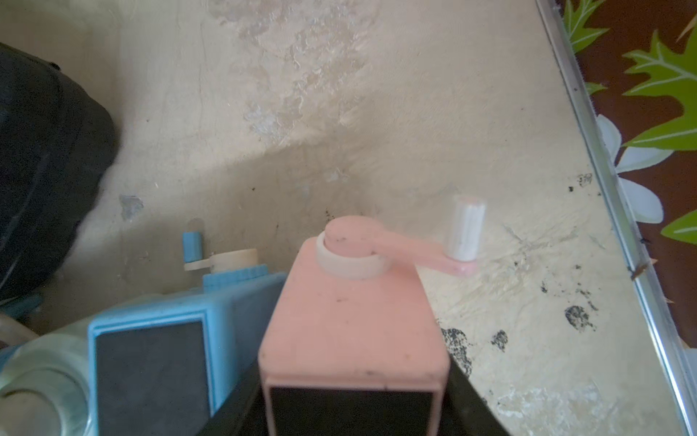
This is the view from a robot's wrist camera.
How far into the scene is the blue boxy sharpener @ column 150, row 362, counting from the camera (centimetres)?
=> 8.4 cm
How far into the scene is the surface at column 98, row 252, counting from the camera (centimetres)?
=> 16.8 cm
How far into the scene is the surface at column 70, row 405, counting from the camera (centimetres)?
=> 9.2 cm
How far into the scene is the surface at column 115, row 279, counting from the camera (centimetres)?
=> 16.7 cm
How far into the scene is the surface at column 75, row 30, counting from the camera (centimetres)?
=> 18.4 cm
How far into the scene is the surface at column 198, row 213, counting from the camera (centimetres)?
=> 17.3 cm
